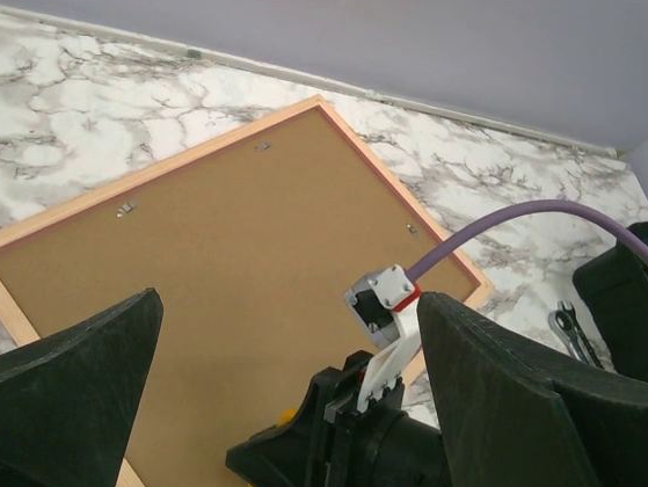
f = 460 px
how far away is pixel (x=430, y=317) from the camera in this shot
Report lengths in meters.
0.137 meters
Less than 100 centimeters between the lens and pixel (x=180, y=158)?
yes
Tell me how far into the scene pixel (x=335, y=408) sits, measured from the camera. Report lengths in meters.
0.238 meters
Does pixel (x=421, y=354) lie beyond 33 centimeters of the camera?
yes
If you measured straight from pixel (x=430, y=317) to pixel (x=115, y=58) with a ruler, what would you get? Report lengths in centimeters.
53.9 centimeters
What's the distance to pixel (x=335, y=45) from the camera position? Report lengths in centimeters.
61.8 centimeters
